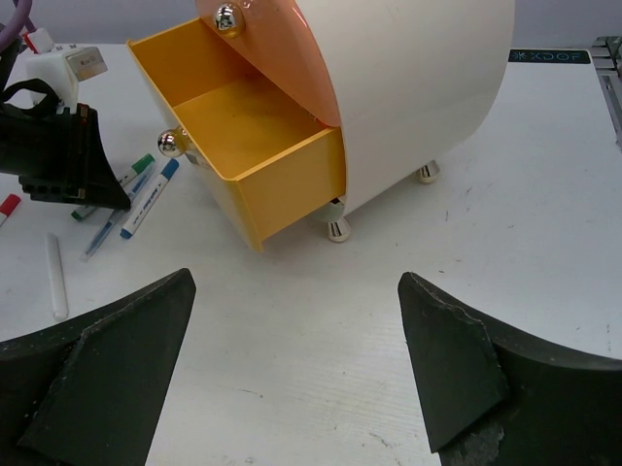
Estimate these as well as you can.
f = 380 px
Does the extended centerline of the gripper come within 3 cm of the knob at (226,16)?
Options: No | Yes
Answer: No
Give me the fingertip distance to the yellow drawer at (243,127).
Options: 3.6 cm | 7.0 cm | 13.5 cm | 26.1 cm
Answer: 26.1 cm
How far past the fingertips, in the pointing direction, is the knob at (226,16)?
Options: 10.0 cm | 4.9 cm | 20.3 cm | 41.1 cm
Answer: 20.3 cm
